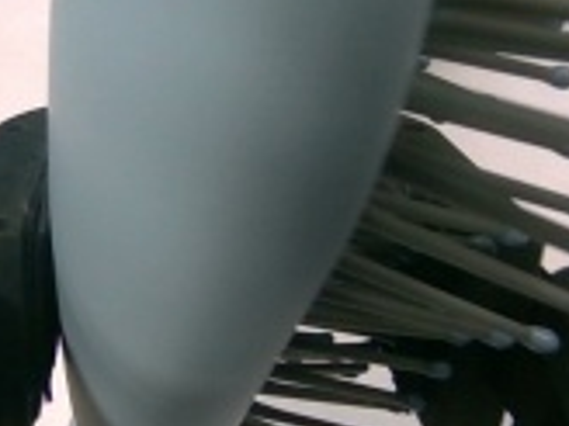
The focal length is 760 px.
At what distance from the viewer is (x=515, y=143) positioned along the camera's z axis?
0.991ft

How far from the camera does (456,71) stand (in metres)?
0.322

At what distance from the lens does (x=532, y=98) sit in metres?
0.315

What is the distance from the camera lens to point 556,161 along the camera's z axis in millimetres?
298

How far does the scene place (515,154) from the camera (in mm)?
300
